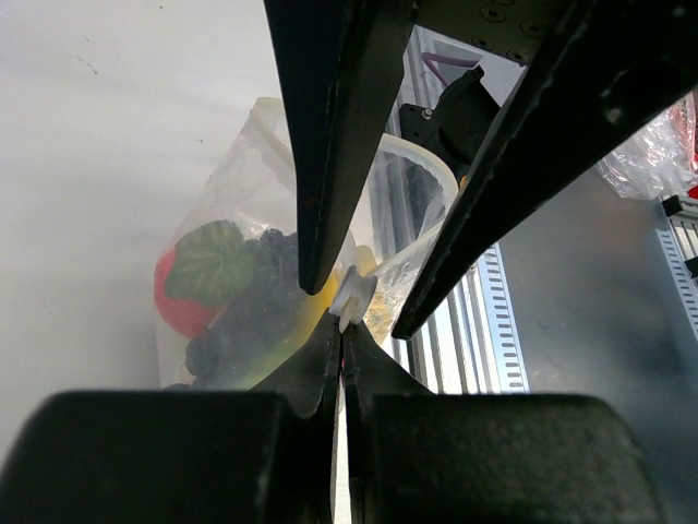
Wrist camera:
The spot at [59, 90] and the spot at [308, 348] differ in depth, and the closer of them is the spot at [308, 348].
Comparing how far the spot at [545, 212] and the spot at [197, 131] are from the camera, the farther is the spot at [545, 212].
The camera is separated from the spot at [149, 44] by 45.7cm.
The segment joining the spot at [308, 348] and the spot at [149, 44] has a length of 48.5cm.
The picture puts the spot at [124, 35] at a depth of 44.9cm.
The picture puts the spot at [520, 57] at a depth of 10.9cm.
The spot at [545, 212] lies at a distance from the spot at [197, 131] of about 46.4cm.
